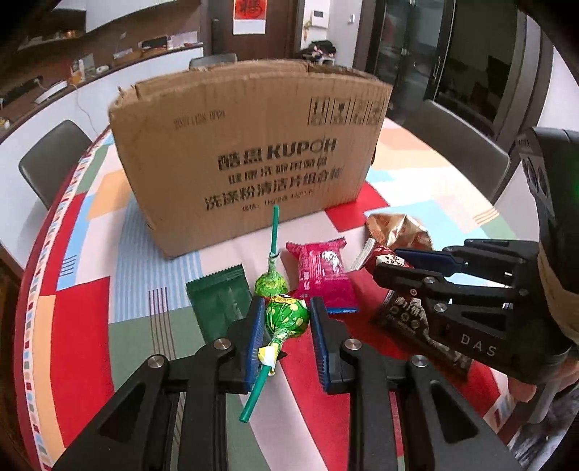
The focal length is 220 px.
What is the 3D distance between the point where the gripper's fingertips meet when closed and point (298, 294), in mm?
39

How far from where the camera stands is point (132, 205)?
245mm

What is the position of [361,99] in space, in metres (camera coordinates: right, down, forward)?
(0.063, -0.123, 0.149)

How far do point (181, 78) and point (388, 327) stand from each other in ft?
1.079

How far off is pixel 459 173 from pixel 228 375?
56.5cm

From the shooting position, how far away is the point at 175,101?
0.097 m

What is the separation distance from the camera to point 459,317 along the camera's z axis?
78mm

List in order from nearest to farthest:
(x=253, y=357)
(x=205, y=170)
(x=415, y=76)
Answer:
(x=253, y=357)
(x=205, y=170)
(x=415, y=76)

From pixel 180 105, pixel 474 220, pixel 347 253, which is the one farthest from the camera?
pixel 474 220

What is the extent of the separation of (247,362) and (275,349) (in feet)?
0.097

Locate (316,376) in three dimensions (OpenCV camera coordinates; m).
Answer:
(0.022, 0.097, 0.144)

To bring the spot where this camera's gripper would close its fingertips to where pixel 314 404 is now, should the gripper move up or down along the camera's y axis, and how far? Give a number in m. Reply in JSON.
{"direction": "down", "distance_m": 0.080}

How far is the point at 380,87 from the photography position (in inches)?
5.68

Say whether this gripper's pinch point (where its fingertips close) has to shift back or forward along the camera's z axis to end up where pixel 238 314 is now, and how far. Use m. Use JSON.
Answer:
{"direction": "forward", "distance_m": 0.033}

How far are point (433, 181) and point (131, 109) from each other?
44.0 cm

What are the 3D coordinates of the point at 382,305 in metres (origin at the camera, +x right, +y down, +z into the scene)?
(0.082, 0.051, 0.175)

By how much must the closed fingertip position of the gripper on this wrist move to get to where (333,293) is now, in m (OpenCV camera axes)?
(0.036, 0.001, 0.036)

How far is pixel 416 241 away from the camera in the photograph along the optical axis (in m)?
0.192

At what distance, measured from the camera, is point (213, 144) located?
133 mm

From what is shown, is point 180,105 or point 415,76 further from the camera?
point 415,76

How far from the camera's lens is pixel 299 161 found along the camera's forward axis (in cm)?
17.8

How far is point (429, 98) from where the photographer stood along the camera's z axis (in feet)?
3.308

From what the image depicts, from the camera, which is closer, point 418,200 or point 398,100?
point 418,200

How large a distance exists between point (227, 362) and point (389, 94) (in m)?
0.233

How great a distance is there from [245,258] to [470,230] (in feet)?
1.098

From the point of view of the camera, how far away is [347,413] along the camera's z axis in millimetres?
126

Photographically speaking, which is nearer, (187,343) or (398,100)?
(187,343)
